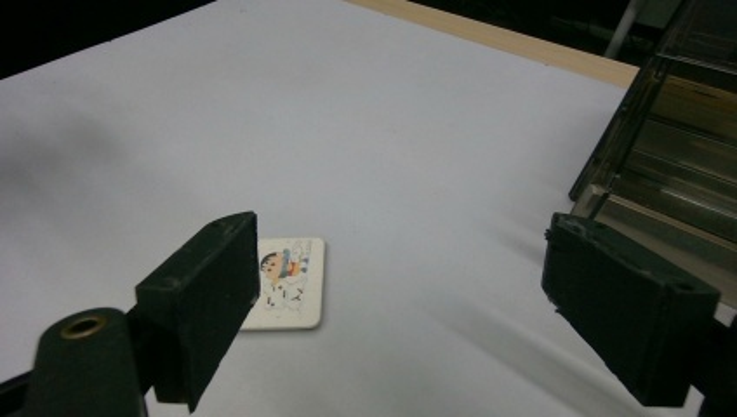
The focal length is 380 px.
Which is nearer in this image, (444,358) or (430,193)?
(444,358)

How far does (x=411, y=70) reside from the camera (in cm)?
37.2

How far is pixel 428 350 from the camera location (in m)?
0.19

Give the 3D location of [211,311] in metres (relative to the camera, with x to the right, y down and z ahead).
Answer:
(-0.030, 0.020, 0.071)

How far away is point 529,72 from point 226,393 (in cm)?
36.8

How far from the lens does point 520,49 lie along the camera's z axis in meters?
0.42

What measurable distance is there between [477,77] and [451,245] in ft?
0.67

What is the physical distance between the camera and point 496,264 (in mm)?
224

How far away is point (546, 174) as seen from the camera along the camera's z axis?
27.4cm

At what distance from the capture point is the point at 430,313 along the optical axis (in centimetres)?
20.4

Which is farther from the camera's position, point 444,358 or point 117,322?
point 444,358

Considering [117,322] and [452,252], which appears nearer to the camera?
[117,322]

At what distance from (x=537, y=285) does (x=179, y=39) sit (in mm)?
440

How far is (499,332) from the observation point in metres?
0.20

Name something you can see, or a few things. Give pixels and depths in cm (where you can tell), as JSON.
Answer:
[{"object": "box", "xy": [670, 146]}, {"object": "card", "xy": [292, 280], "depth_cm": 21.0}]

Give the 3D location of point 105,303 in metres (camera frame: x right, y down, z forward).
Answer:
(-0.147, 0.053, 0.210)

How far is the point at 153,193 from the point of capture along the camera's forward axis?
0.27 meters

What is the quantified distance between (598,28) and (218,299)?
1865 mm
